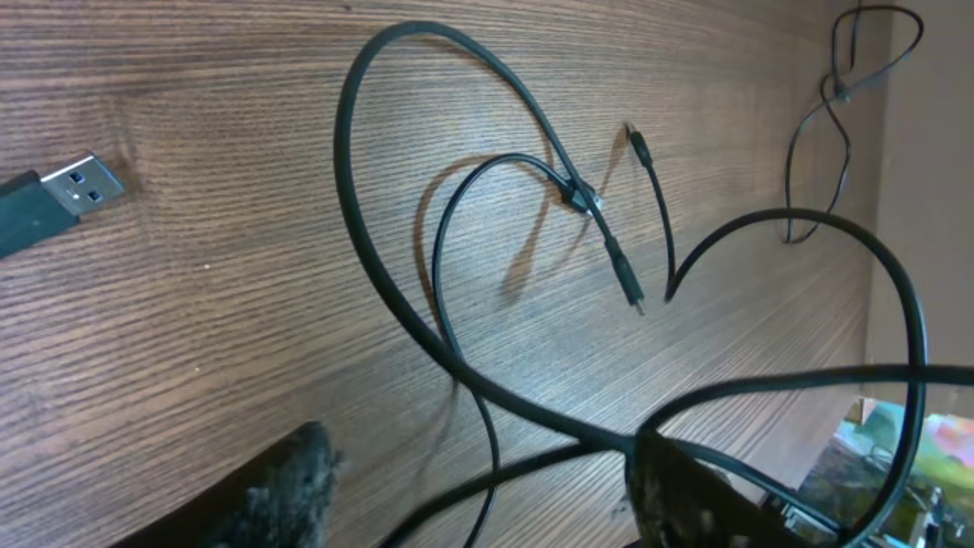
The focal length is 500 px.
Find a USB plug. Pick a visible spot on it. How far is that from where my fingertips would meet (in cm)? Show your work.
Where the fingertips would meet: at (483, 450), depth ≈ 9.5 cm
USB plug: at (46, 203), depth ≈ 12.7 cm
Ahead = object depth - fingertip depth = 12.7 - 9.5 = 3.2 cm
Right of the fingertips ≈ -11.4 cm
Down from the fingertips ≈ -5.3 cm
Distance = sqrt(ahead^2 + right^2 + down^2) = sqrt(3.2^2 + (-11.4)^2 + (-5.3)^2) = 13.0 cm
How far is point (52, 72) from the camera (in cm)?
12.6
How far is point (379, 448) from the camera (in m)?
0.205
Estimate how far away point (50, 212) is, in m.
0.128
